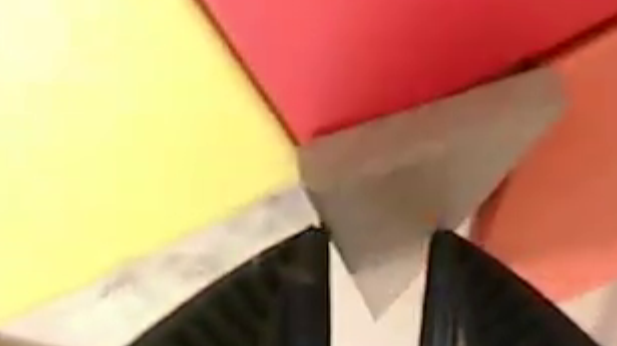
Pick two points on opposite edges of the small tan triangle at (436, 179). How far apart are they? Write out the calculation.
Actual size ≈ 3.4 cm
Edges: (331, 236), (562, 112)
Size in the image = √((562 − 331)² + (236 − 112)²) = 262 px
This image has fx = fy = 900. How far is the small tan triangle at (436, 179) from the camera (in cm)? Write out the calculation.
Depth = focal length × actual size ÷ size in the image = 900 × 3.4 ÷ 262 = 11.7 cm
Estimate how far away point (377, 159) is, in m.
0.114
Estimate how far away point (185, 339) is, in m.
0.104
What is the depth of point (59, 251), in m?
0.129
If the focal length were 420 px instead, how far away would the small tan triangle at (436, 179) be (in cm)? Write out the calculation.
Depth = focal length × actual size ÷ size in the image = 420 × 3.4 ÷ 262 = 5.5 cm
